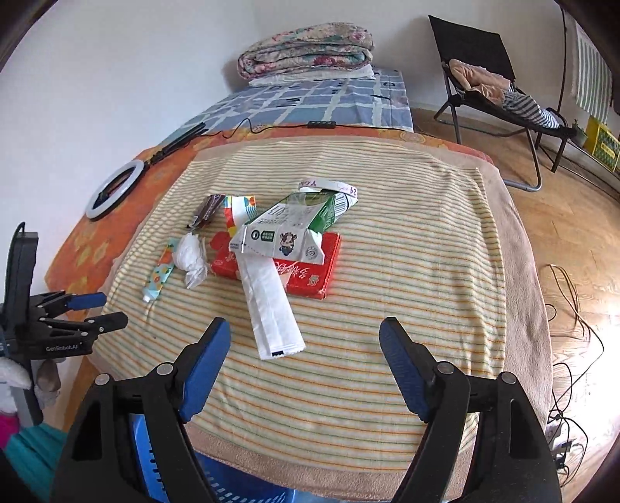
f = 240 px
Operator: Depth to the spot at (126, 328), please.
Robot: 0.245 metres
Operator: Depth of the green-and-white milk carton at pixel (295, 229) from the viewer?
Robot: 0.206 metres
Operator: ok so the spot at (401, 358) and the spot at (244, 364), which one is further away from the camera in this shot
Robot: the spot at (244, 364)
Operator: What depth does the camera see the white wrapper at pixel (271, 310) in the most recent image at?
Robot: 0.209 metres
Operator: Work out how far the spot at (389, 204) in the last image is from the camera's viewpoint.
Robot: 0.309 metres
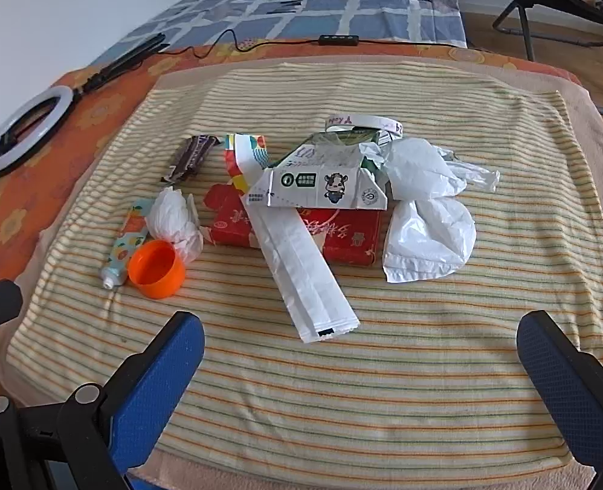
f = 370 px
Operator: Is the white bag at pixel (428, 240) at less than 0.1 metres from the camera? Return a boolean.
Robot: false
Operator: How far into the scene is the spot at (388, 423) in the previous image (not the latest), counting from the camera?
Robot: 0.159 metres
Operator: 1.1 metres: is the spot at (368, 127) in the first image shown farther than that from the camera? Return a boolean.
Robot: false
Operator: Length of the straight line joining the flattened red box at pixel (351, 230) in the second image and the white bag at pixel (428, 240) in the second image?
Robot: 0.059 metres
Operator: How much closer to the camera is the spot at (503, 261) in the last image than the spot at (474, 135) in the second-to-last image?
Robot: 0.828 metres
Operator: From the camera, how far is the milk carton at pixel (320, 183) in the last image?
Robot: 0.246 metres
